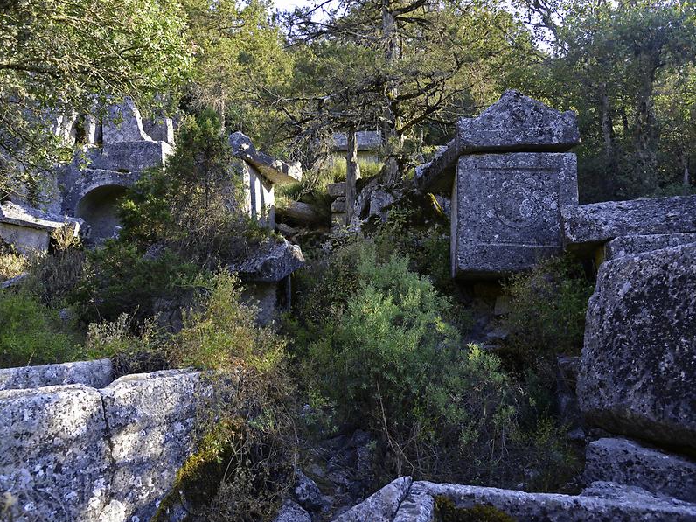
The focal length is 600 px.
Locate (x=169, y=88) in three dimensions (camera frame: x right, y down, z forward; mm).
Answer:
(-2023, -1948, 6797)

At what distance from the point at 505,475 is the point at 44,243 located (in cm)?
920

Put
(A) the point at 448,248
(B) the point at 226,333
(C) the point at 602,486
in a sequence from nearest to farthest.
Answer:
(C) the point at 602,486
(B) the point at 226,333
(A) the point at 448,248

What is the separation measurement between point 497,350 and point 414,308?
1.04 m

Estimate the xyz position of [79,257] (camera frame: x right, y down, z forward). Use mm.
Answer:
(-3474, -45, 7738)

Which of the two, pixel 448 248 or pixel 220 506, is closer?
pixel 220 506

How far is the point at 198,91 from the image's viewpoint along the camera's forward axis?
1528 cm

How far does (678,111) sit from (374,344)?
951cm

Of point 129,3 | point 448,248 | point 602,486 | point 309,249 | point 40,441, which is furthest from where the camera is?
point 309,249

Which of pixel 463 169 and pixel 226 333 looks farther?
pixel 463 169

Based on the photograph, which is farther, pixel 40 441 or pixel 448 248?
pixel 448 248

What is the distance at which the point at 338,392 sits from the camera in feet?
13.7

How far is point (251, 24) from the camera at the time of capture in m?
17.4

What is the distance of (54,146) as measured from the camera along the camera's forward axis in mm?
6572

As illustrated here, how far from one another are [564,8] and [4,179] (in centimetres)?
1200

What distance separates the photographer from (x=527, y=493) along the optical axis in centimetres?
271

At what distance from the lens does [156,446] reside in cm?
300

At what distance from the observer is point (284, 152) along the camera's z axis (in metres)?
9.87

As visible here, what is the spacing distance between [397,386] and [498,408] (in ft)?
2.17

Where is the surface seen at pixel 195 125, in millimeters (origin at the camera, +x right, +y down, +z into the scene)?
(-1609, -1429, 6341)

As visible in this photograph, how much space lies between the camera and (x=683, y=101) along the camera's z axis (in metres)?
11.3

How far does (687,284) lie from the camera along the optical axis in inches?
127

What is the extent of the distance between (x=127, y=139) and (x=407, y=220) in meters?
9.45
